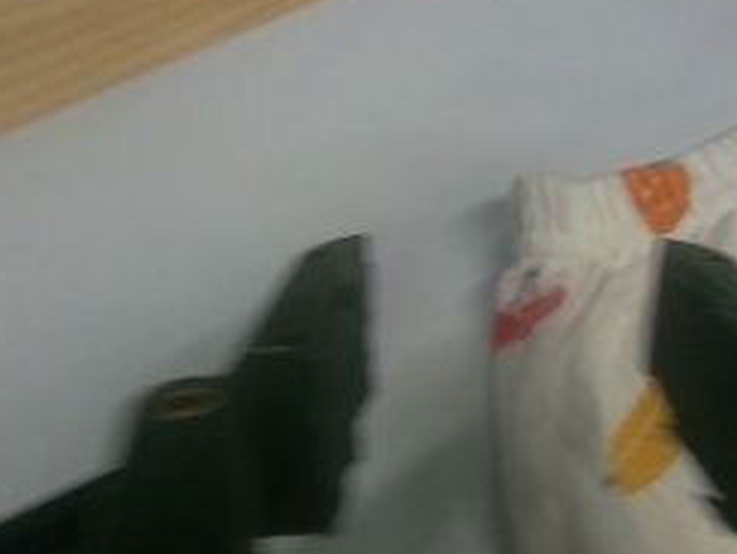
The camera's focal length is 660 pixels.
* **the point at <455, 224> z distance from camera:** 15.4 cm
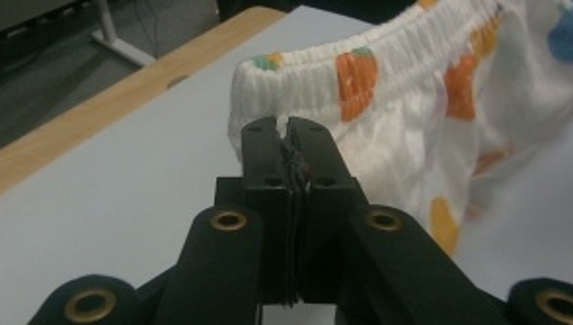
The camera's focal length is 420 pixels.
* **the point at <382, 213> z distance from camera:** 7.8 cm
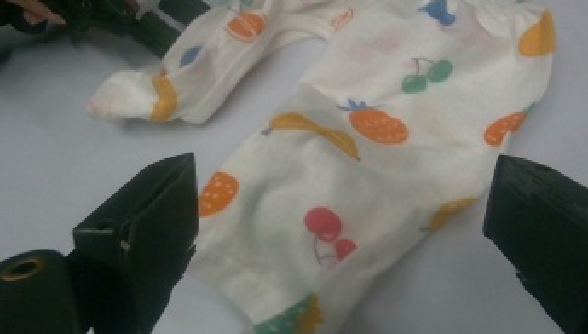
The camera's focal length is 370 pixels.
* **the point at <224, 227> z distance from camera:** 16.4 cm
